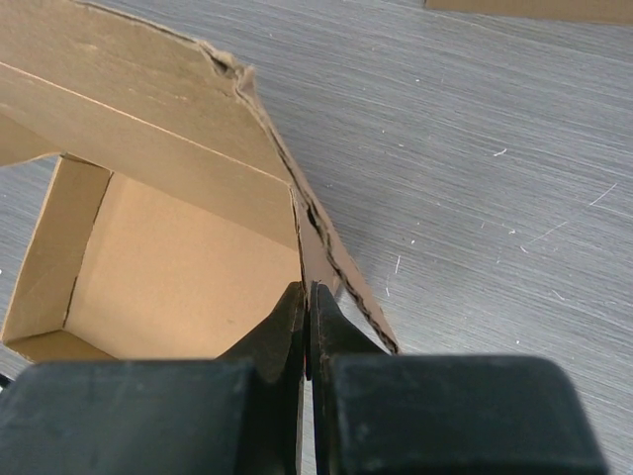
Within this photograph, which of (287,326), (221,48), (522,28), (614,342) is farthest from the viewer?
(221,48)

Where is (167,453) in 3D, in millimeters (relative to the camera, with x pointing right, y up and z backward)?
(-11, -17, -30)

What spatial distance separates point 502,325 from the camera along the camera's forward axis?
0.340m

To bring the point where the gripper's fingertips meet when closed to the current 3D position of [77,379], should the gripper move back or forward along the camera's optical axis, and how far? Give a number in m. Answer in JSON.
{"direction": "back", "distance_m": 0.116}

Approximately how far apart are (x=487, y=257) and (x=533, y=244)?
4.1 cm

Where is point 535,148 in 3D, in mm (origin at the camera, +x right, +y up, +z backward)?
(201, 83, -345)

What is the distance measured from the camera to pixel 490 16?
35.8cm

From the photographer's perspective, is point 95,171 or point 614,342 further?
point 95,171

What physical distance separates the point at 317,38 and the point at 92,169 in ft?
0.836

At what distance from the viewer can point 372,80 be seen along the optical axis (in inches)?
14.64

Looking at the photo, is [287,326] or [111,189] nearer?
[287,326]

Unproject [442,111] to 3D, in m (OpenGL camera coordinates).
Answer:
(0.122, 0.122, -0.360)

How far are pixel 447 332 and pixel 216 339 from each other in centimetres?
21.6

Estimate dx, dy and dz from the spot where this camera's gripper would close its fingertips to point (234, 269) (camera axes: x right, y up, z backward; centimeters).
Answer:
(-7.1, -0.9, -22.3)

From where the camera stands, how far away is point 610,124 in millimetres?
336

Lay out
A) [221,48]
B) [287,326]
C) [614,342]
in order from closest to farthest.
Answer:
[287,326]
[614,342]
[221,48]

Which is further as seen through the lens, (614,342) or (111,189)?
(111,189)

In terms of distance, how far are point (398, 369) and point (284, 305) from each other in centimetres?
8.4

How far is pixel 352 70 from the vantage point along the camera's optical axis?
376 mm

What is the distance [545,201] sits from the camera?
34.1cm

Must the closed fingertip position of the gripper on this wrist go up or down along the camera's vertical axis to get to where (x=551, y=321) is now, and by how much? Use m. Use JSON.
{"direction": "down", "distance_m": 0.051}

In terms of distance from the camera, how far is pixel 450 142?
0.357m

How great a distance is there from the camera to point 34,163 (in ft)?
1.394

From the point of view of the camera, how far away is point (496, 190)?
34.8 cm

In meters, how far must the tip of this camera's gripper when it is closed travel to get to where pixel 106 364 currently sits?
0.116

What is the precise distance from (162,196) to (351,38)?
0.243 m

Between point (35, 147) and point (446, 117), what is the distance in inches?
14.00
